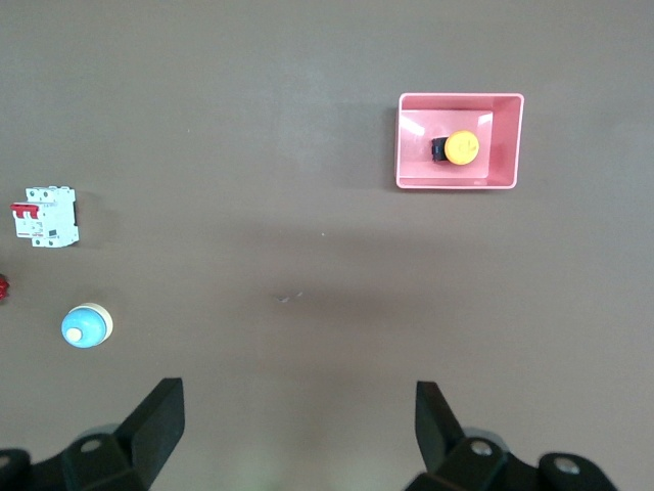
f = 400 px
The distance between the lens and the spot at pixel (261, 332) is 23 in.
The distance between the lens and the spot at pixel (511, 217) is 22 in.
The distance between the lens and the spot at pixel (532, 130) is 21 in.
The distance between the lens and the spot at pixel (470, 411) is 24 in.
